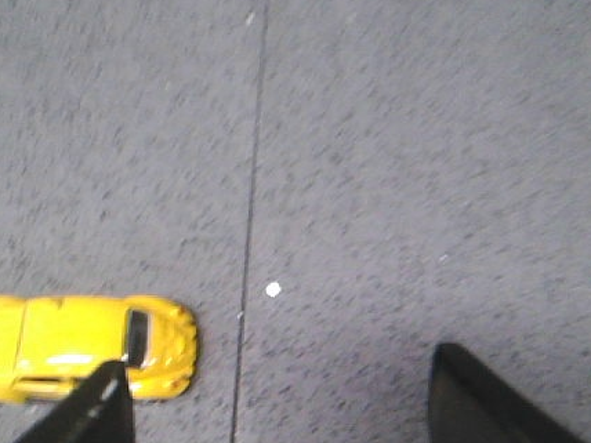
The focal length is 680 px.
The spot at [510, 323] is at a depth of 0.32 m.
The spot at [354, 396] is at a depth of 0.31 m.
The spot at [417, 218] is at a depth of 0.34 m.
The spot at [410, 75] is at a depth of 0.38 m.
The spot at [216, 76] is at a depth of 0.39 m.
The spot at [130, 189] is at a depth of 0.36 m.
